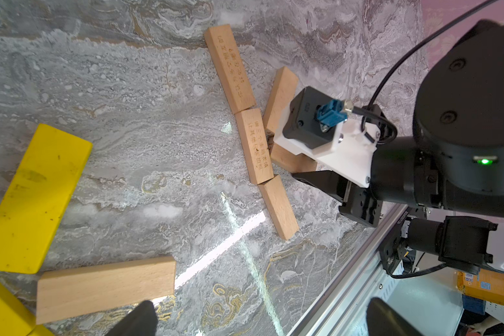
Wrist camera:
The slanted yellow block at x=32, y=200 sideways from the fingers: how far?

Left: 14.9 centimeters.

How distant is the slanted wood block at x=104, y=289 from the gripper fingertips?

14.2 centimeters.

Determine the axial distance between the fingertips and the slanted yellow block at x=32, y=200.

6.0 centimeters.

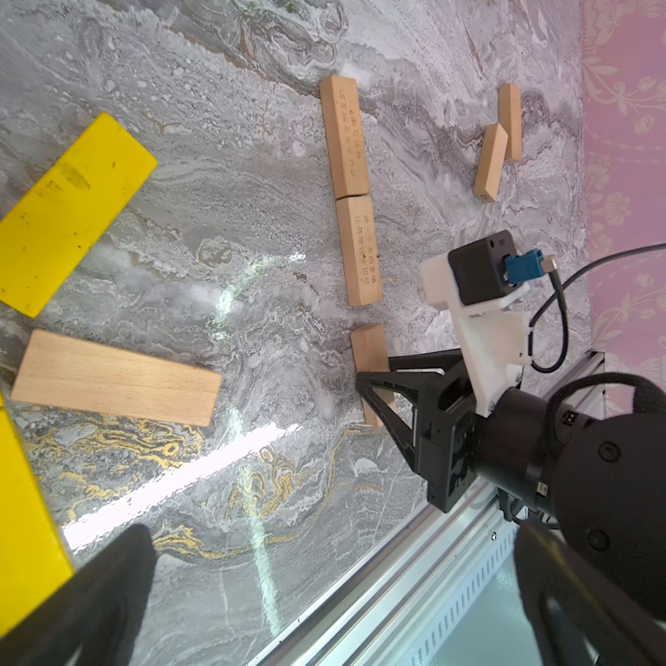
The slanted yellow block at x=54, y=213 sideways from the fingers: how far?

Left: 12.1 centimeters.

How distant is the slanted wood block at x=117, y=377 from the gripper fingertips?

13.8 centimeters.

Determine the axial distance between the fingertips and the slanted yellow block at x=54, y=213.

10.3 centimeters.

